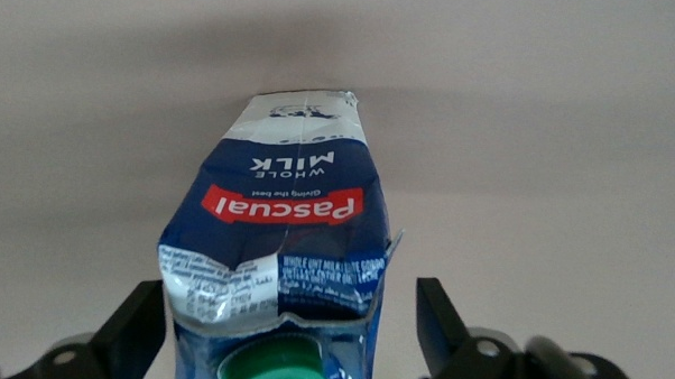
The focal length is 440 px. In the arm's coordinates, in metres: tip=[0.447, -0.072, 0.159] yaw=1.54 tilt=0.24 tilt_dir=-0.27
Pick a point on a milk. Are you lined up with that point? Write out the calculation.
Milk: pixel (289, 216)
Where the gripper would land: (314, 133)
Gap right in the picture ≈ 0.003 m
Gap up in the picture ≈ 0.037 m (measured in the arm's xy plane; from this camera angle, the point appears below the landing spot)
Picture right, in the arm's axes = (cos(yaw), sin(yaw)) = (cos(1.54), sin(1.54)) = (0.031, 1.000)
Picture up, in the arm's axes = (-sin(yaw), cos(yaw)) = (-1.000, 0.031)
Move = gap right × picture right + gap up × picture up = 0.003 × (0.031, 1.000) + 0.037 × (-1.000, 0.031) = (-0.037, 0.004) m
Goal = tip + move = (0.447, -0.072) + (-0.037, 0.004) = (0.410, -0.068) m
Length of the move = √((-0.037)² + 0.004²) = 0.037 m
Lined up (within 0.02 m)? 0.037 ≥ 0.02, so no
